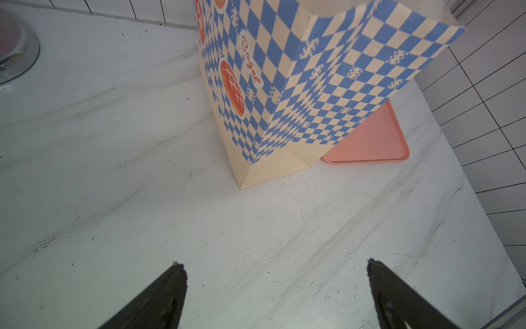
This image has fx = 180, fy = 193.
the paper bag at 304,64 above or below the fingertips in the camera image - above
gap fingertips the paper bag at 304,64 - 109 mm
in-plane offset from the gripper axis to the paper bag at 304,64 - right: 20 mm, up: 89 mm
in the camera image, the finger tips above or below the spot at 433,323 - above
